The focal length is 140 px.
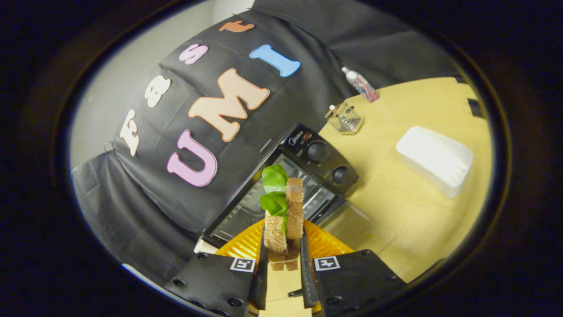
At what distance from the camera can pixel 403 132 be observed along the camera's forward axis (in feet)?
0.89

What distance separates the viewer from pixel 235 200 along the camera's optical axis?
24.0cm

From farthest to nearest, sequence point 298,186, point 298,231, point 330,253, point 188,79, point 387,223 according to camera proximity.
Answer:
point 188,79
point 387,223
point 298,186
point 298,231
point 330,253

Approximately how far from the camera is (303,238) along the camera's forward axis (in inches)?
3.72

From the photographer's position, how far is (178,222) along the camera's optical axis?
72.6 cm

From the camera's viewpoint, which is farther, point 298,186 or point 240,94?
point 240,94

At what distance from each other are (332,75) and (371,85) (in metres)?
0.34

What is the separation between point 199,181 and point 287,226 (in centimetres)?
77.3

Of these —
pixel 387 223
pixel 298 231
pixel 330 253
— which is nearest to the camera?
pixel 330 253

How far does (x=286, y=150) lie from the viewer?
0.766 feet

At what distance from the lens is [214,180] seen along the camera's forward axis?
0.72 m

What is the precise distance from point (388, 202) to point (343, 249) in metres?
0.20

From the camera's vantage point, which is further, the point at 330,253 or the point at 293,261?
the point at 293,261

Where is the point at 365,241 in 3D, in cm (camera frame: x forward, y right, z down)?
(18.7, 14.3, 15.6)

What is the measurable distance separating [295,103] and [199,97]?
0.53m

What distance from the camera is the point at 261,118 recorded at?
2.267ft

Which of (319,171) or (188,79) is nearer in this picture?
(319,171)

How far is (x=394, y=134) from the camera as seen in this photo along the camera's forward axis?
0.972 ft

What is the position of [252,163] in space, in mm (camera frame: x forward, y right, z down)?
(740, -169, -5)

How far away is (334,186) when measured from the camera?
272 mm

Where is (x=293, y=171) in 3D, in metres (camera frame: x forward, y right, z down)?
(0.248, 0.015, 0.015)

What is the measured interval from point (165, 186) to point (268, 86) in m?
0.91

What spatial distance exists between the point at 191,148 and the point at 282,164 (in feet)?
2.15
